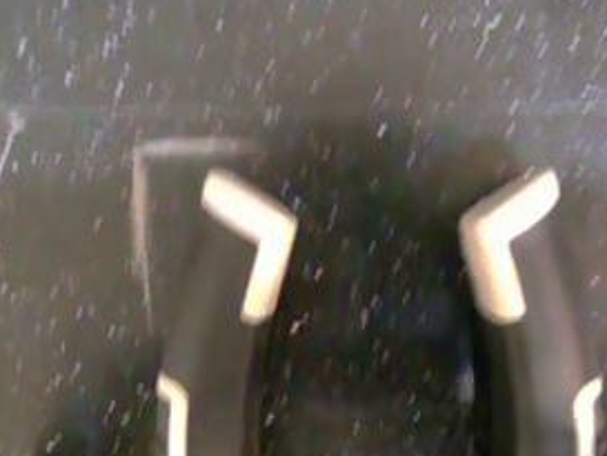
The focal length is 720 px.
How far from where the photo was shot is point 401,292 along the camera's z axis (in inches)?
3.97

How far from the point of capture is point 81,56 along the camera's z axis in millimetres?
100

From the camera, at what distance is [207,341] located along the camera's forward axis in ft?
0.288

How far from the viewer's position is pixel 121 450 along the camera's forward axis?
102 millimetres

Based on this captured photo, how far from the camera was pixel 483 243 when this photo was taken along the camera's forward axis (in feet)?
0.286

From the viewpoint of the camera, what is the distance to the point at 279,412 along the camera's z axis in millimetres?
102

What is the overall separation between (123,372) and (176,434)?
0.73 inches

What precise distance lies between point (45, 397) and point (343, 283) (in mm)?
45

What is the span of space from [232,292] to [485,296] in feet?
0.104

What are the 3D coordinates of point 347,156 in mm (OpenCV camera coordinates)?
(6, -10, 100)

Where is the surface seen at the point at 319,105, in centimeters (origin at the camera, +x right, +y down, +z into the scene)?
(0.2, -1.6, 10.0)

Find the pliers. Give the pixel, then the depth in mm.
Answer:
(221, 441), 87 mm

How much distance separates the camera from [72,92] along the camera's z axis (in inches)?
3.94

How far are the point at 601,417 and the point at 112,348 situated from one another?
0.233 feet

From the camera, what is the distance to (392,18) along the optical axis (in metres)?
0.099
